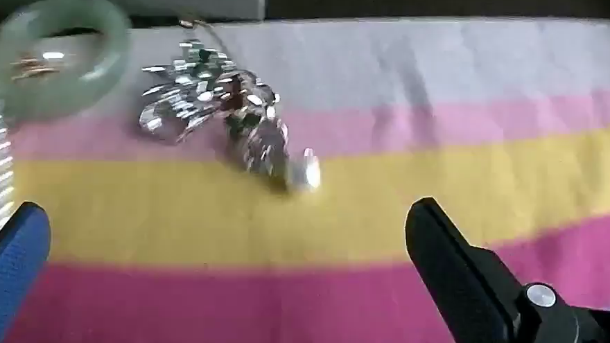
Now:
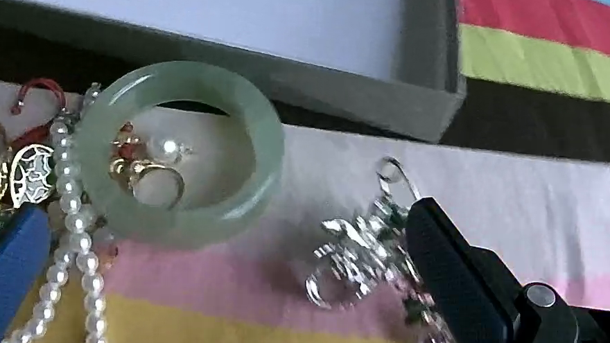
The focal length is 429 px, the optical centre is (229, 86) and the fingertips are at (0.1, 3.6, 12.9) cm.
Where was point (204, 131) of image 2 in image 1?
[80, 42]
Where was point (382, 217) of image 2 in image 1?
[193, 56]
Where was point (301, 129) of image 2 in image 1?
[151, 28]
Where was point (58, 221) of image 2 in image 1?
out of view
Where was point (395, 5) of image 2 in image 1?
out of view
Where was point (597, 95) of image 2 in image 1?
out of view
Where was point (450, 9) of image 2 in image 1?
out of view
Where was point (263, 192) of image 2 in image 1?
[114, 63]
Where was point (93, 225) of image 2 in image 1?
[1, 115]
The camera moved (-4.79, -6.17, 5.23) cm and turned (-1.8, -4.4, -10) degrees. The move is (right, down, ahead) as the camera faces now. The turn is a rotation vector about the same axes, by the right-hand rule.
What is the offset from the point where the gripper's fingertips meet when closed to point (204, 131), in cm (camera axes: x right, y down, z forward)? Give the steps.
Same point in image 1: (80, 42)
Lens distortion: small
Without the rotation = (80, 42) rotated by (1.8, 4.4, 10) degrees = (126, 8)
Shift in y = 8 − 131 = -123 px
Pixels from centre = 8 − 86 = -78 px
Depth = (focal length × move down − pixels from centre × move ahead) / shift = (429 × (-6.17) − (-78) × 5.23) / (-123) = (-2646.93 − (-407.94)) / (-123) = -2238.99 / (-123) = 18.2 cm
Right of the camera = (x − centre x) × depth / focal length = (204 − 229) × 18.2 / 429 = -1.1 cm
Down from the camera = (y − centre y) × depth / focal length = (131 − 86) × 18.2 / 429 = 1.9 cm
From the fingertips = (right, down, depth) − fingertips = (-1.1, 1.9, 18.2) − (0.1, 3.6, 12.9) = (-1.2, -1.7, 5.3) cm
Between the fingers? no
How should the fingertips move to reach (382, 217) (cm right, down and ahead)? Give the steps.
Same point in image 1: (193, 56)
Lens distortion: noticeable, but triangulation still works here
Without the rotation = (193, 56) rotated by (1.8, 4.4, 10) degrees = (233, 40)
Shift in y = 40 − 217 = -177 px
Pixels from centre = 40 − 86 = -46 px
Depth = (focal length × move down − pixels from centre × move ahead) / shift = (429 × (-6.17) − (-46) × 5.23) / (-177) = (-2646.93 − (-240.58)) / (-177) = -2406.35 / (-177) = 13.6 cm
Right of the camera ≈ 5.3 cm
Down from the camera ≈ 4.5 cm
From the fingertips = (right, down, depth) − fingertips = (5.3, 4.5, 13.6) − (0.1, 3.6, 12.9) = (5.2, 0.9, 0.7) cm
Between the fingers? no
